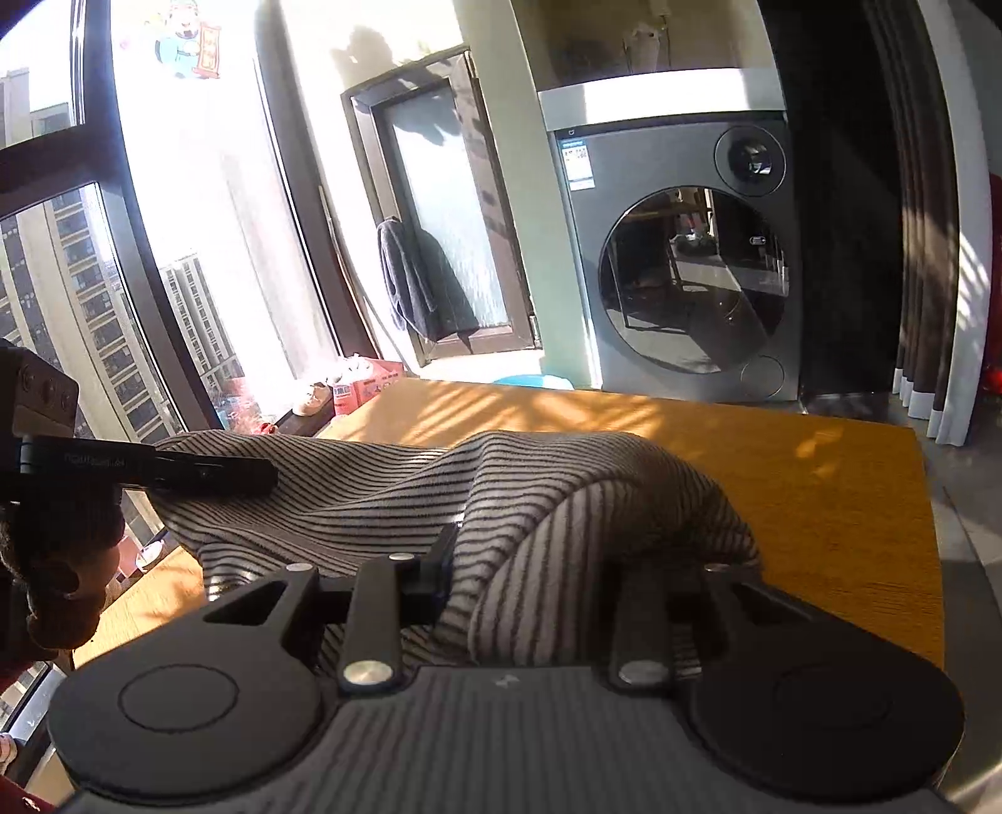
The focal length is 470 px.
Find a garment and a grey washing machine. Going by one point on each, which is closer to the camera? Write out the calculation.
Garment: pixel (405, 275), depth: about 137.4 cm
Grey washing machine: pixel (680, 205), depth: about 102.6 cm
Compare the depths: 102.6 < 137.4
Closer to the camera: grey washing machine
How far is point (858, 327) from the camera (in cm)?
104.2
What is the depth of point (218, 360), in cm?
114.3
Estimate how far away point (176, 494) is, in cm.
18.0
